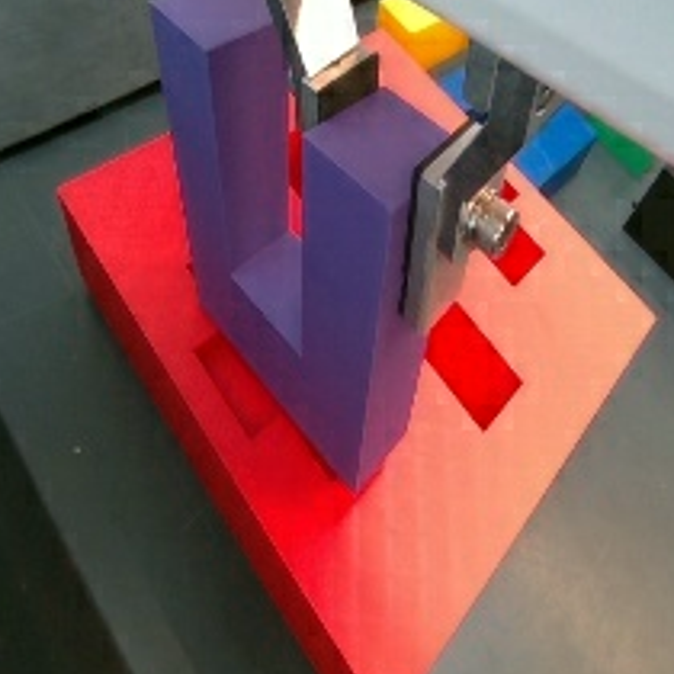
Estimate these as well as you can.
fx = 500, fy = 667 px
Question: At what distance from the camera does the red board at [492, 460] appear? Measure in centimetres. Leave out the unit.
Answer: 22.1

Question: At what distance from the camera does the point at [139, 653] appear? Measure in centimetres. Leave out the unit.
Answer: 21.0

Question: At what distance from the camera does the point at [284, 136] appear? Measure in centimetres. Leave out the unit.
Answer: 18.4

